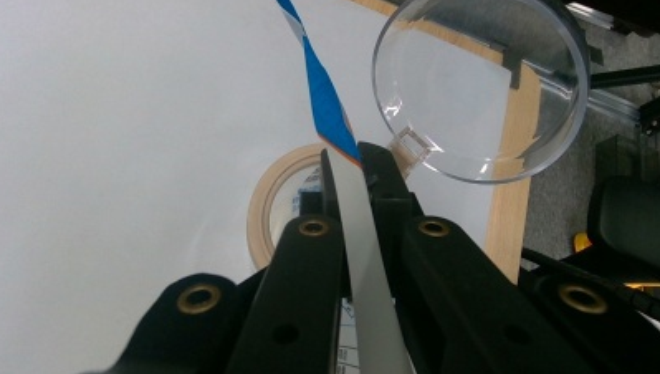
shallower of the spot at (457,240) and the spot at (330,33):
the spot at (457,240)
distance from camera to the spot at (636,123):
128 centimeters
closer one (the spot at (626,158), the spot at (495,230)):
the spot at (495,230)
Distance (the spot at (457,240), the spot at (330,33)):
28 centimeters
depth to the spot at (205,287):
6 centimeters
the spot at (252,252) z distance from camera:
16 centimeters
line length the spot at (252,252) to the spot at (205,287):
9 centimeters
